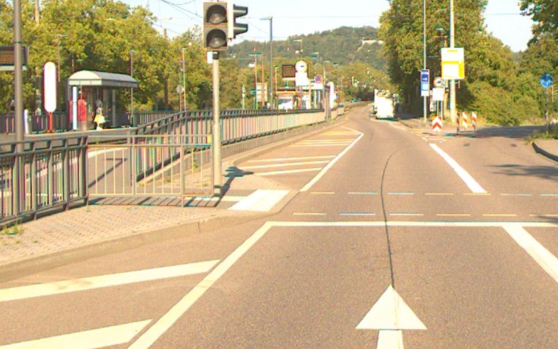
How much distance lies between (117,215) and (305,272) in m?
5.07

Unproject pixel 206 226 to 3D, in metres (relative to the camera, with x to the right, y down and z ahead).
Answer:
(-0.90, 0.62, 14.72)

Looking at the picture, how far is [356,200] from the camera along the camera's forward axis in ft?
63.2

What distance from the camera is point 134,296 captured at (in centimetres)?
971

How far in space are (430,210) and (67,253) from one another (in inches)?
285

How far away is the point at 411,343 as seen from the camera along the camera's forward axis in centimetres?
763

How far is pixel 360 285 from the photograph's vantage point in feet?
32.9

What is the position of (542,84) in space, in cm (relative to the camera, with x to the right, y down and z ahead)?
(1260, -408, 5397)

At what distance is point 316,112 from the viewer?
7282cm

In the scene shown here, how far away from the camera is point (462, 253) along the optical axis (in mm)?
12098

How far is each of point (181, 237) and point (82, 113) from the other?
49585 millimetres

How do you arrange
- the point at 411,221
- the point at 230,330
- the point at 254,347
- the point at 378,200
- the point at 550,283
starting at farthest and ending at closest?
1. the point at 378,200
2. the point at 411,221
3. the point at 550,283
4. the point at 230,330
5. the point at 254,347

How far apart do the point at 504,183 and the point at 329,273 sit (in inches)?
503

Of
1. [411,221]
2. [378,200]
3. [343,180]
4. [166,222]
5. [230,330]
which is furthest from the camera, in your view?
[343,180]

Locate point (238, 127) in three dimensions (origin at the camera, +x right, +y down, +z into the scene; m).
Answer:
(-1.22, -1.40, 36.05)

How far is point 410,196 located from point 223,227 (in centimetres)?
566

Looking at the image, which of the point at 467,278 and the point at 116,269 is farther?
the point at 116,269

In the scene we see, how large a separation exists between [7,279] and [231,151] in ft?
75.3

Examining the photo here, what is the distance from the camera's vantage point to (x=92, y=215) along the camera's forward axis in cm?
1541

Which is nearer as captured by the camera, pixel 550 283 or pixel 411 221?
pixel 550 283

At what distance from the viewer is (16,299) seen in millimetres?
9562

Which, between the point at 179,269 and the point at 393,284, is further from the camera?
the point at 179,269

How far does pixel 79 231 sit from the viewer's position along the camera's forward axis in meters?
13.4
